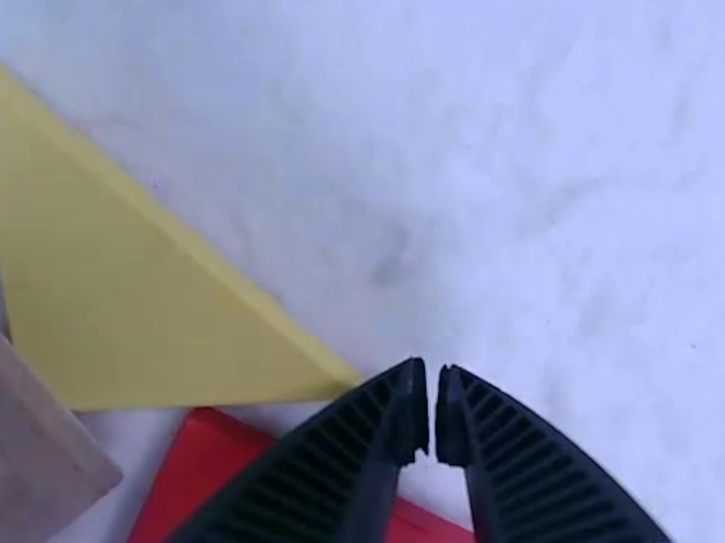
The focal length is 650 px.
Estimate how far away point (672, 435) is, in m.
0.138
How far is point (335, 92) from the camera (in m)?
0.128
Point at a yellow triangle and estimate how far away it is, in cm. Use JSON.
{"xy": [114, 292], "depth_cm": 12.6}
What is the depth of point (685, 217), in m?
0.132
